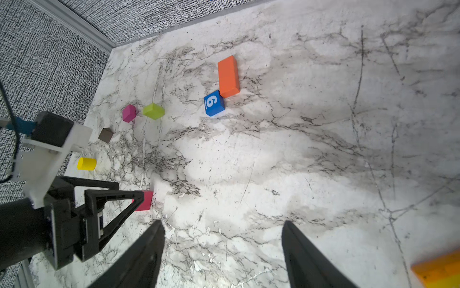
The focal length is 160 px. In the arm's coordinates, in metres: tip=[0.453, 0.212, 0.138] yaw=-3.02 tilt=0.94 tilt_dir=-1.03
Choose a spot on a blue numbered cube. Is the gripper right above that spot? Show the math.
Blue numbered cube: pixel (214, 102)
Going straight down, the gripper lands at: (269, 216)
Error right in the picture ≈ -0.068 m
Error up in the picture ≈ 0.156 m
Picture right, in the arm's axes = (cos(yaw), sin(yaw)) = (cos(-3.02), sin(-3.02)) = (-0.993, -0.121)
Picture up, in the arm's axes = (-sin(yaw), cos(yaw)) = (0.121, -0.993)
Move = error right × picture right + error up × picture up = -0.068 × (-0.993, -0.121) + 0.156 × (0.121, -0.993) = (0.086, -0.147) m
Goal = tip + move = (0.453, 0.212) + (0.086, -0.147) = (0.539, 0.065) m
Distance to move = √(0.086² + (-0.147)²) = 0.170 m
Lined up (within 0.02 m)? 0.170 ≥ 0.02, so no
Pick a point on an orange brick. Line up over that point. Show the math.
Orange brick: pixel (228, 76)
Going straight down, the gripper lands at: (269, 216)
Error right in the picture ≈ -0.040 m
Error up in the picture ≈ 0.192 m
Picture right, in the arm's axes = (cos(yaw), sin(yaw)) = (cos(-3.02), sin(-3.02)) = (-0.993, -0.121)
Picture up, in the arm's axes = (-sin(yaw), cos(yaw)) = (0.121, -0.993)
Move = error right × picture right + error up × picture up = -0.040 × (-0.993, -0.121) + 0.192 × (0.121, -0.993) = (0.063, -0.186) m
Goal = tip + move = (0.453, 0.212) + (0.063, -0.186) = (0.516, 0.026) m
Distance to move = √(0.063² + (-0.186)²) = 0.196 m
Lined up before moving (within 0.02 m)? 0.196 ≥ 0.02, so no
